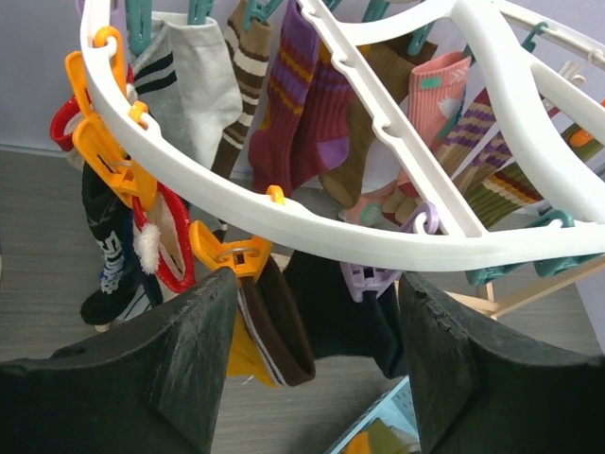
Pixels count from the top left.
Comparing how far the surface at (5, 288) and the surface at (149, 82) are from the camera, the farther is the surface at (5, 288).
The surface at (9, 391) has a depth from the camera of 5 centimeters.
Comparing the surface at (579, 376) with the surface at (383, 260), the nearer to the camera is the surface at (579, 376).
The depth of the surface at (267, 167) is 56 centimeters.
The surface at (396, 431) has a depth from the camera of 54 centimeters.
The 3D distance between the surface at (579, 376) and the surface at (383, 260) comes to 8 centimeters.
